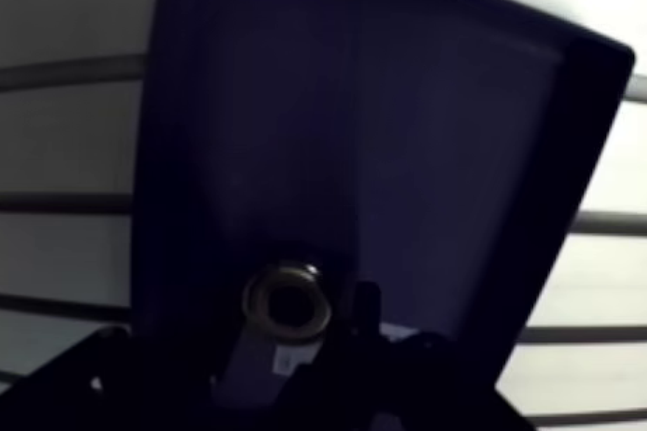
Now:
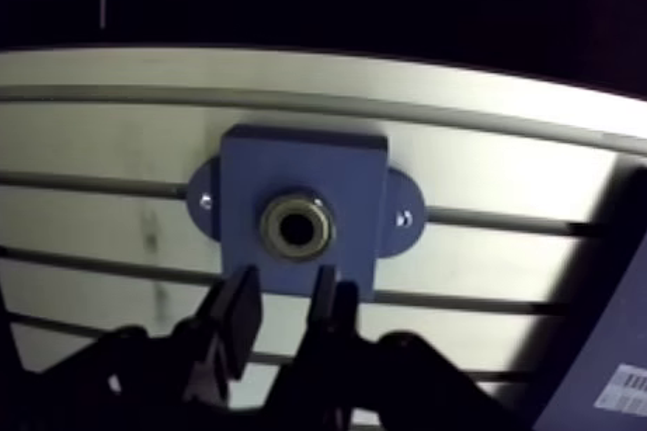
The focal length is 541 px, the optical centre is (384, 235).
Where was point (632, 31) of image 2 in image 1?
out of view
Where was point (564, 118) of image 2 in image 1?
out of view
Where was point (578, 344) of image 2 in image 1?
[135, 254]
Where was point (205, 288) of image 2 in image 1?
out of view
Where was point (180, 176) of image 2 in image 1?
out of view
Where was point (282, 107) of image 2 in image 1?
out of view
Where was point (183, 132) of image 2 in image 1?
out of view
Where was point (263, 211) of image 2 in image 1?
out of view
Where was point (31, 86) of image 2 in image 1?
out of view
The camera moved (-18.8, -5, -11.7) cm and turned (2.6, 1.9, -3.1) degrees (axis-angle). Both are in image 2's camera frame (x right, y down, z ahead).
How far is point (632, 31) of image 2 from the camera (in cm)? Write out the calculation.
Same point in image 1: out of view, so can't triangulate
Estimated depth ≈ 23.3 cm
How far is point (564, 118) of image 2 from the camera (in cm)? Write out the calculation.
Same point in image 1: out of view, so can't triangulate
Estimated depth ≈ 24.9 cm
